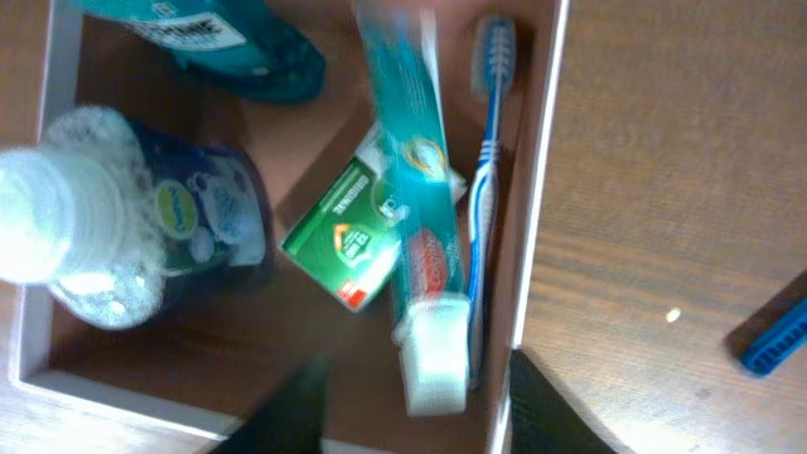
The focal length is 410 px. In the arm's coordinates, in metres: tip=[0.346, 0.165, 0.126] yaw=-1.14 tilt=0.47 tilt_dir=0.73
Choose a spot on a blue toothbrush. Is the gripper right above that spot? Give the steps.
Blue toothbrush: pixel (494, 48)
Going straight down, the gripper lands at: (426, 318)
Gap right in the picture ≈ 0.030 m
Gap up in the picture ≈ 0.124 m
Picture right, in the arm's axes = (cos(yaw), sin(yaw)) = (cos(-1.14), sin(-1.14)) = (0.418, -0.909)
Picture up, in the arm's axes = (-sin(yaw), cos(yaw)) = (0.909, 0.418)
Move = gap right * picture right + gap up * picture up = 0.030 * (0.418, -0.909) + 0.124 * (0.909, 0.418) = (0.125, 0.025) m
Goal = tip + move = (0.346, 0.165) + (0.125, 0.025) = (0.471, 0.190) m
Length of the move = sqrt(0.125^2 + 0.025^2) = 0.127 m
Lined up (within 0.02 m)? 0.127 >= 0.02, so no
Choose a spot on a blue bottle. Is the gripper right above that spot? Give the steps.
Blue bottle: pixel (231, 43)
Going straight down, the gripper lands at: (426, 318)
Gap right in the picture ≈ -0.080 m
Gap up in the picture ≈ 0.111 m
Picture right, in the arm's axes = (cos(yaw), sin(yaw)) = (cos(-1.14), sin(-1.14)) = (0.418, -0.909)
Picture up, in the arm's axes = (-sin(yaw), cos(yaw)) = (0.909, 0.418)
Move = gap right * picture right + gap up * picture up = -0.080 * (0.418, -0.909) + 0.111 * (0.909, 0.418) = (0.067, 0.119) m
Goal = tip + move = (0.346, 0.165) + (0.067, 0.119) = (0.413, 0.284) m
Length of the move = sqrt(0.067^2 + 0.119^2) = 0.137 m
Lined up (within 0.02 m)? 0.137 >= 0.02, so no
